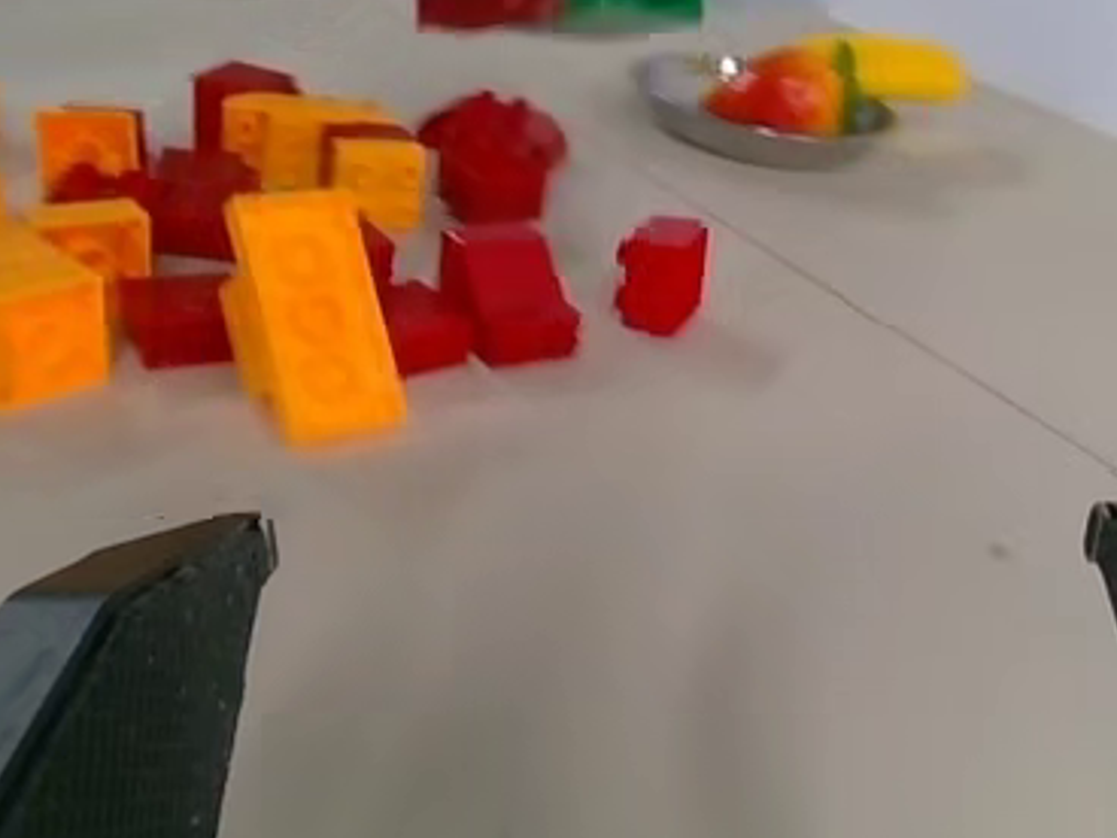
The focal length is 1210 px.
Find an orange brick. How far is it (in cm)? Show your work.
Location: (302, 305)
Endpoints: (274, 195), (334, 440)
Size in pixels = √((334 - 274)² + (440 - 195)²) = 252 px
Physical size ≈ 6.7 cm
Distance = focal length × physical size / size in pixels = 1210 × 6.7 / 252 = 32.2 cm
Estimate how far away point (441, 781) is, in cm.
22.3
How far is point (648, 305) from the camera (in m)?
0.41
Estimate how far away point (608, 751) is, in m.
0.24
